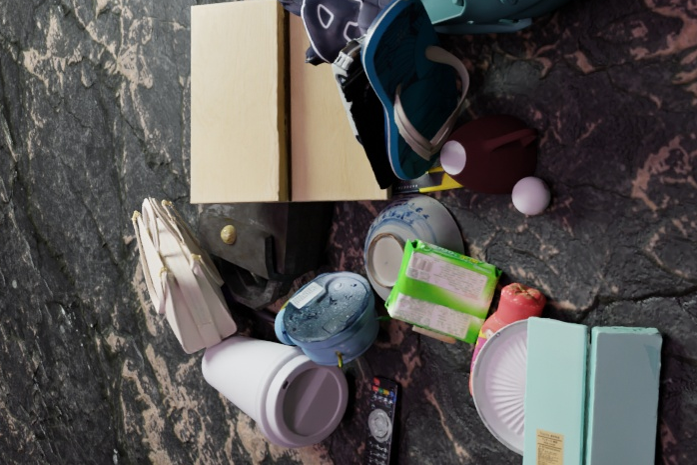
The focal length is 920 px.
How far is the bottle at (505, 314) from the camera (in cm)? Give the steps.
Opposite edges: (545, 296), (468, 387)
True span across the line of sight ≈ 12.8 cm
Apparent span = √((545 - 468)² + (387 - 296)²) = 119 px
Depth = focal length × true span / apparent span = 920 × 12.8 / 119 = 99.0 cm
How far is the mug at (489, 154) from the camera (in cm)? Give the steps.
Opposite edges: (440, 154), (538, 154)
True span across the line of sight ≈ 10.4 cm
Apparent span = 538 - 440 = 98 px
Depth = focal length × true span / apparent span = 920 × 10.4 / 98 = 97.6 cm
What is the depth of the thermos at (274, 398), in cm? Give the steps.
Opposite edges: (202, 355), (340, 422)
True span across the line of sight ≈ 20.6 cm
Apparent span = √((340 - 202)² + (422 - 355)²) = 153 px
Depth = focal length × true span / apparent span = 920 × 20.6 / 153 = 123.9 cm
